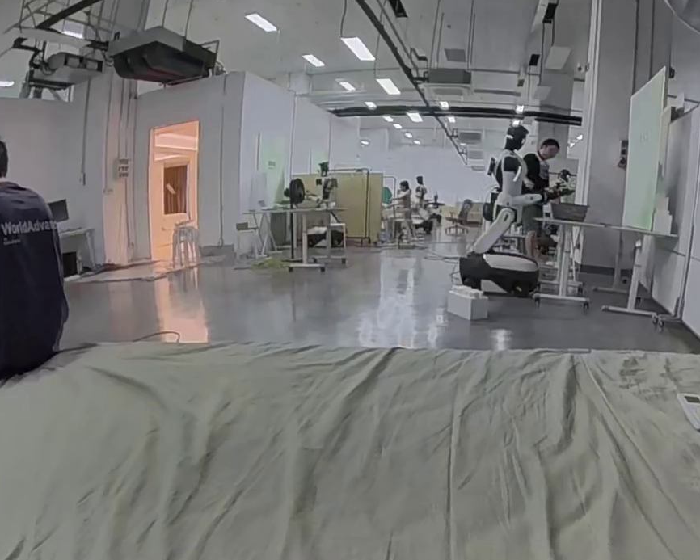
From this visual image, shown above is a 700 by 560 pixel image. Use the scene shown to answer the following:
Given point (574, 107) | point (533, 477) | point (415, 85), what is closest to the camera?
point (533, 477)

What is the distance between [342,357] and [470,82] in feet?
23.632

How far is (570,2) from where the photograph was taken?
18.469 ft

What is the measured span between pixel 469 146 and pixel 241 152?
11.342 feet

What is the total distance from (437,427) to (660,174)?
365.8cm

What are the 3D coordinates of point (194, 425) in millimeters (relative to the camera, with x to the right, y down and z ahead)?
(-258, 212, 697)

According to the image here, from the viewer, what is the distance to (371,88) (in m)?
7.514

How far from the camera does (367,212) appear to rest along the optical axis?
7058 millimetres

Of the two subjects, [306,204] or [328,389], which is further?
[306,204]

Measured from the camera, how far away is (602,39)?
191.90 inches

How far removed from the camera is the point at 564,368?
837 millimetres

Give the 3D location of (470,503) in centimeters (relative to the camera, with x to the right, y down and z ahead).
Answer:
(12.3, 24.3, 44.7)

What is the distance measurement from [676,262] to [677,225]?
311mm

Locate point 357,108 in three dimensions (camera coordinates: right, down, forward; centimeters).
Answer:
(-1.9, -275.4, 728.8)

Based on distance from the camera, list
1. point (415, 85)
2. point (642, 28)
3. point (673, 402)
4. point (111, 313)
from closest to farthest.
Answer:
point (673, 402) < point (111, 313) < point (642, 28) < point (415, 85)

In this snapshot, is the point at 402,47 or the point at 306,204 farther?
the point at 402,47

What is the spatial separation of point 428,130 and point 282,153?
2441 millimetres

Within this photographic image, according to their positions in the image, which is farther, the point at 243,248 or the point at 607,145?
the point at 243,248

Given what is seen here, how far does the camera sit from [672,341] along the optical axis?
254.1cm

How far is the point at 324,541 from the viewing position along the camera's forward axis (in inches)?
16.20

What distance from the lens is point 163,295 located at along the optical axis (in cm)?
487.1

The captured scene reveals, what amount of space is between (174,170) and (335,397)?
757.1 centimetres

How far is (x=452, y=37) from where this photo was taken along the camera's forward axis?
7.089 m
